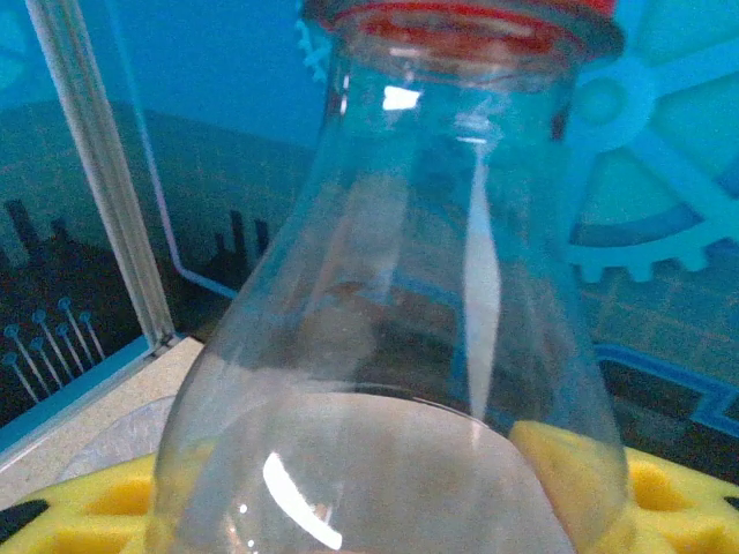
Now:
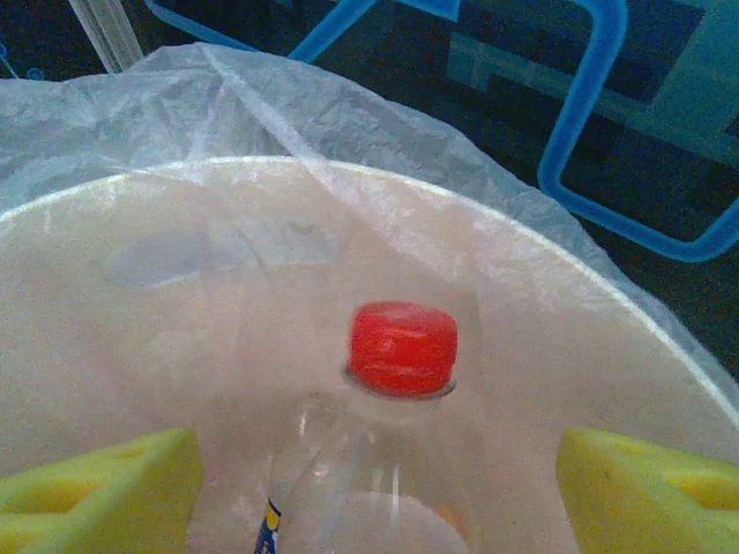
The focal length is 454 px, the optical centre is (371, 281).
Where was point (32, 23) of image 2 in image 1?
[92, 283]
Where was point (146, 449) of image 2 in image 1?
on the gripper
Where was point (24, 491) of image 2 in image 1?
on the gripper
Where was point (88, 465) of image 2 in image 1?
on the gripper
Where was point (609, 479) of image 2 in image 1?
on the gripper
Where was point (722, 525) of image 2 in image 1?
on the gripper
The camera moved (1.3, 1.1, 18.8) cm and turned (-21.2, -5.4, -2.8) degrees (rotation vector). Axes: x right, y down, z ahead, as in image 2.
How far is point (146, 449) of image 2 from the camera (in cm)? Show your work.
Same point in image 1: it moves with the camera, so can't triangulate
Depth by eye ≈ 7.9 cm
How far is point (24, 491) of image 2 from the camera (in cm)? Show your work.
Same point in image 1: it moves with the camera, so can't triangulate
Depth by eye ≈ 6.6 cm
